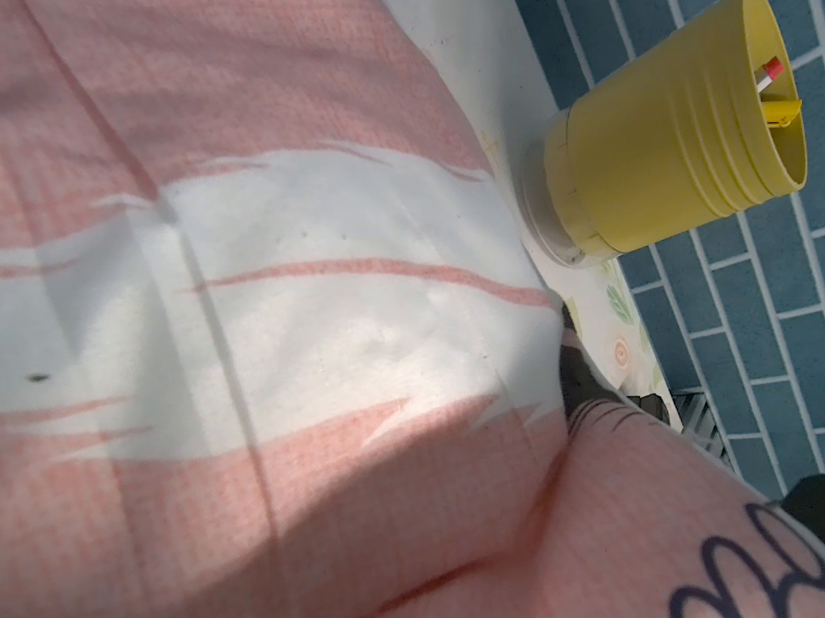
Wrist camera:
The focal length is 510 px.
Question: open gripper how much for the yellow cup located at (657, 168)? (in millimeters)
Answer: Just about 111 millimeters.

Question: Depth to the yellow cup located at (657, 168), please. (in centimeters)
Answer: 31.8 centimeters or so.

